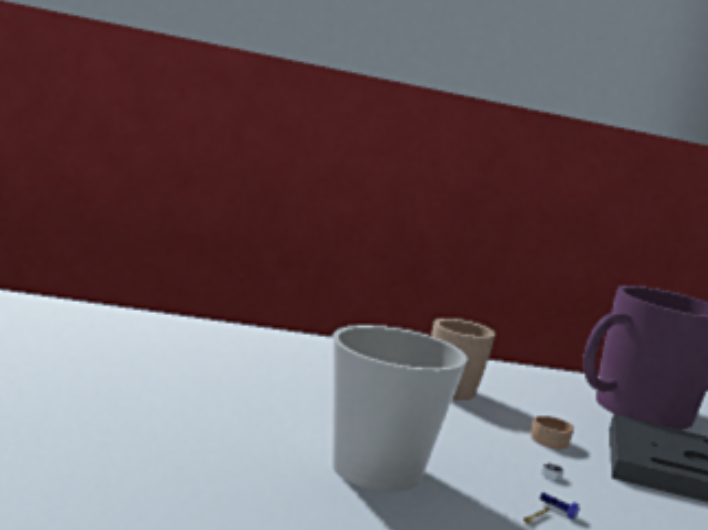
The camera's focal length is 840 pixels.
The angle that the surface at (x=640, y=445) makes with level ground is 0 degrees.
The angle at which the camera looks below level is 11 degrees.
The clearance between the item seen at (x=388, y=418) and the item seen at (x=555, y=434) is 12 centimeters.
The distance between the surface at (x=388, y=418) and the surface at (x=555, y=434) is 18 centimeters.
